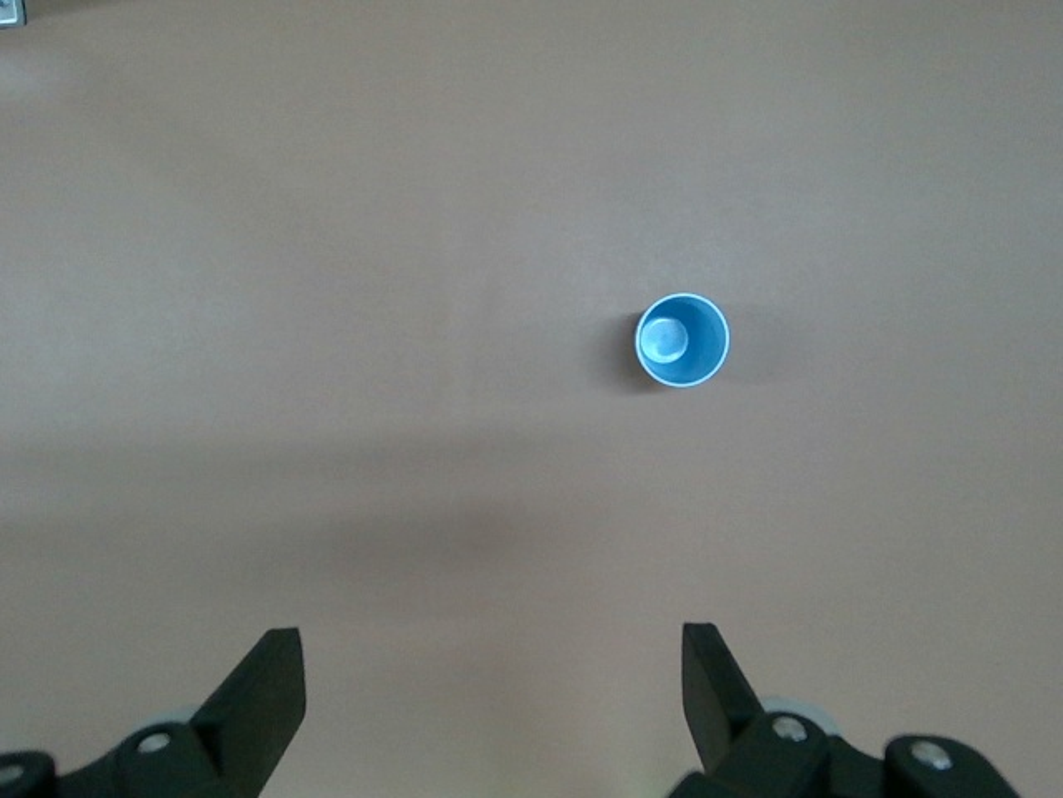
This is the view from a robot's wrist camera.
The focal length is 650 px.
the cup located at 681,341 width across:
9.0 centimetres
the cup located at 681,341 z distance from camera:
63.3 centimetres
